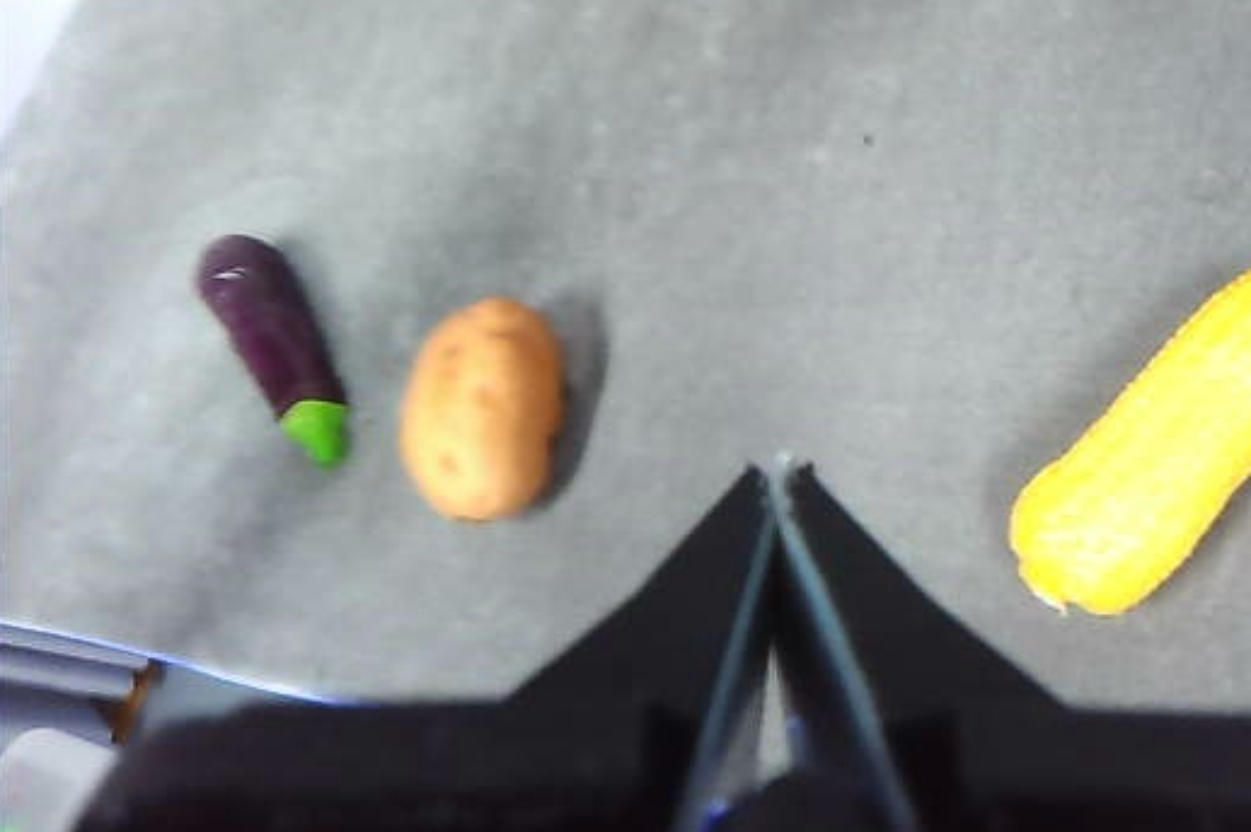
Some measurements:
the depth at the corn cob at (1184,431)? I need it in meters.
0.306
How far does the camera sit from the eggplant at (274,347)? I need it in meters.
0.535
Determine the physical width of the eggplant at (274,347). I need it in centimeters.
4.1
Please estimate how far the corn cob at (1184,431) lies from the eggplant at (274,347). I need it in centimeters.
42.8
